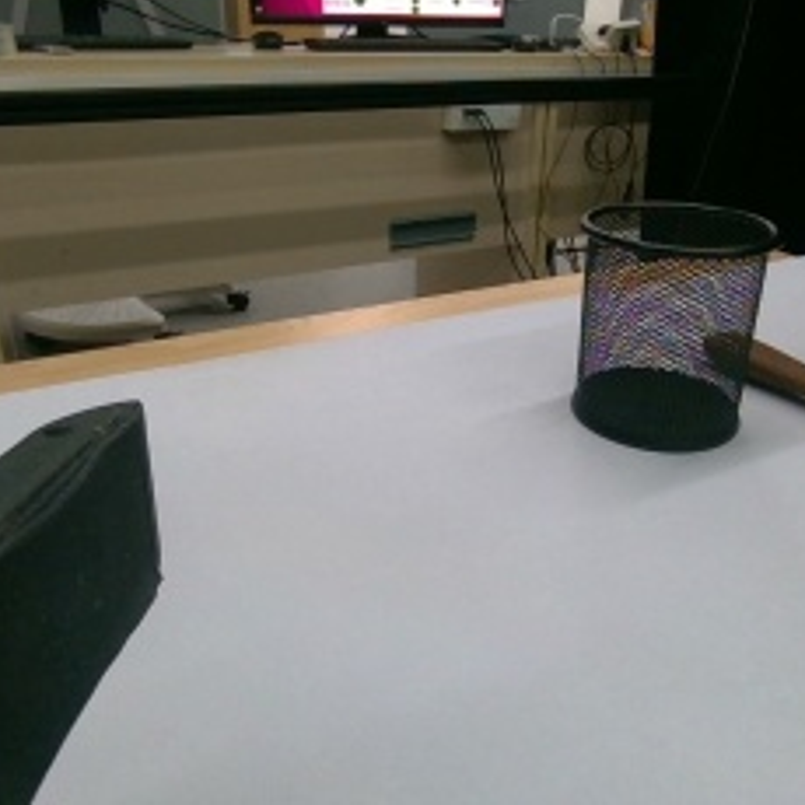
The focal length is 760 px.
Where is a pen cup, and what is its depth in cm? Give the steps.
Pixel: (673, 253)
Edges: (583, 321), (751, 331)
Apparent size = sqrt((751 - 583)**2 + (331 - 321)**2) = 168 px
Real size ~ 7.3 cm
Depth = focal length * real size / apparent size = 760 * 7.3 / 168 = 33.0 cm
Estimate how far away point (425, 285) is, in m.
2.288
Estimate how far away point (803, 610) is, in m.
0.258
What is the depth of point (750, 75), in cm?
139.5
